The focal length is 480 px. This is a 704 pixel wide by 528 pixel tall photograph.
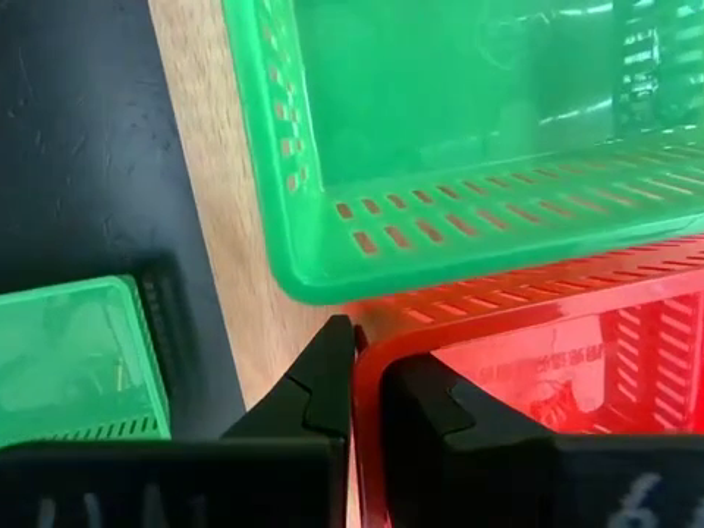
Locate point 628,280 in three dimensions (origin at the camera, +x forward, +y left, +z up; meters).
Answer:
(0.096, -0.053, -0.003)

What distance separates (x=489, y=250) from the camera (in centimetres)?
9.0

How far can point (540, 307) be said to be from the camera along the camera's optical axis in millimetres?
90

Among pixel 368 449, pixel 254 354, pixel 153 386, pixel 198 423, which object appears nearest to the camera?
pixel 368 449

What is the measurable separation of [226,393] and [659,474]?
289 mm

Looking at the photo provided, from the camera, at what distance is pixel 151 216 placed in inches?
10.55

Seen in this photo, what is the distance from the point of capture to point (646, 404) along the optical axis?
170 mm

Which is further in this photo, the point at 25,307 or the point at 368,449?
the point at 25,307

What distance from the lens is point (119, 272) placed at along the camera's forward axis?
0.891 ft

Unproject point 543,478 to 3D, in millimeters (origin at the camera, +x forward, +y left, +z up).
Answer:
(38, -15, -16)

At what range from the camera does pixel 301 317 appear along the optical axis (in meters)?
0.146

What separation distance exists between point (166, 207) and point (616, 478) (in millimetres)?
268

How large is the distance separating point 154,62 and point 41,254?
126 mm

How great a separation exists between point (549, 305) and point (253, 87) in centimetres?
6.6

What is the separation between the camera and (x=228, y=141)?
0.131 meters

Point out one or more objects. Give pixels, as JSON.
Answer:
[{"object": "red basket", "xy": [590, 365]}]

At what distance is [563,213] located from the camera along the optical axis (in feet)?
0.346

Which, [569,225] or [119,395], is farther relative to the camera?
[119,395]
